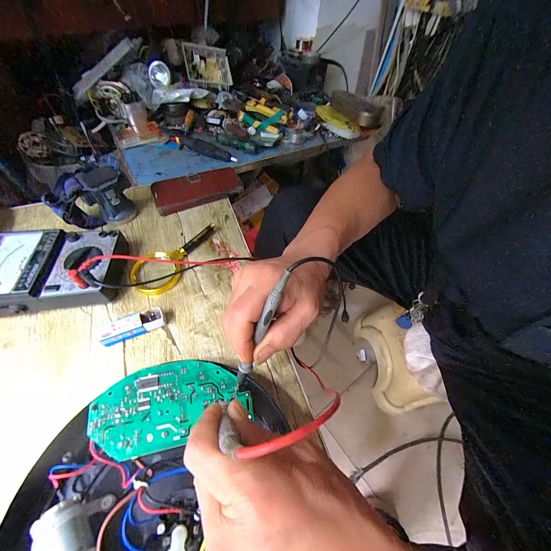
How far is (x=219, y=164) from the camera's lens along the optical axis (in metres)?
0.568

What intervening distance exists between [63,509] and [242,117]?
0.759 metres

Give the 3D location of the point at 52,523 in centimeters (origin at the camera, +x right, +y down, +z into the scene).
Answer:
(-15.7, 17.4, 17.2)

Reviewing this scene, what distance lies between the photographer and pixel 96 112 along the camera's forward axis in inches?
23.60

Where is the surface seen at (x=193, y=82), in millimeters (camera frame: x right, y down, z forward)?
(-215, -505, 640)

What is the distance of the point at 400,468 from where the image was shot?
0.630 m

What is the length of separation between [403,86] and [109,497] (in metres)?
1.474

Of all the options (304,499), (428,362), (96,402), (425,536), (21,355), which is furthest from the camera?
(425,536)

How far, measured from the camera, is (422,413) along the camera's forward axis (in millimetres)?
683

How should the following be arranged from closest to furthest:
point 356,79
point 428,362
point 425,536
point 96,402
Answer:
point 96,402, point 428,362, point 425,536, point 356,79

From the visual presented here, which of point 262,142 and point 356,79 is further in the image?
point 356,79

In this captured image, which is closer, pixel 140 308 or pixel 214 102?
pixel 140 308

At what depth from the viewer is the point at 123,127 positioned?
0.620m

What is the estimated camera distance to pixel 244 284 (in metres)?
0.215

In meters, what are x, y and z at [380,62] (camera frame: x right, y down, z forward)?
(0.413, -0.843, 0.967)

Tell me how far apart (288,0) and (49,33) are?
0.746 m

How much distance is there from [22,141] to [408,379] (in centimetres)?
122.2

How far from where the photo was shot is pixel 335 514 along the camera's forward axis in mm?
114

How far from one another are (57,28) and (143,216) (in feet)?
1.674

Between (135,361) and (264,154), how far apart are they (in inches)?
20.37

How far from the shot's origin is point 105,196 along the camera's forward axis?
1.256 feet

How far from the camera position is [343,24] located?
2.606ft

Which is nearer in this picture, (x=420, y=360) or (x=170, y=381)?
(x=170, y=381)
